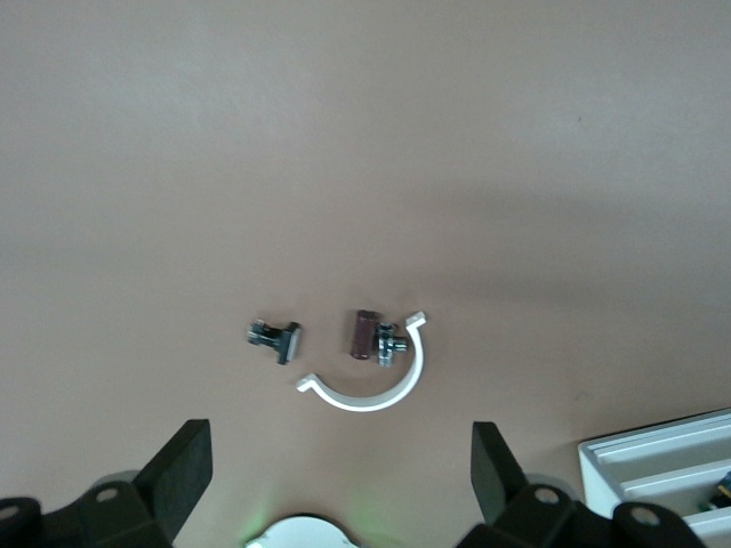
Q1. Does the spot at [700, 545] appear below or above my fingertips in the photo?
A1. below

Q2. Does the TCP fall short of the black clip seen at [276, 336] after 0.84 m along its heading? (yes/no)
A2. no

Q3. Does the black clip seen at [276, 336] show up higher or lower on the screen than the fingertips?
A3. higher

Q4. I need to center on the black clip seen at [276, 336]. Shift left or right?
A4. left

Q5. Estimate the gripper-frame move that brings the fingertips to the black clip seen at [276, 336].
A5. left: 0.113 m, down: 0.051 m, forward: 0.421 m

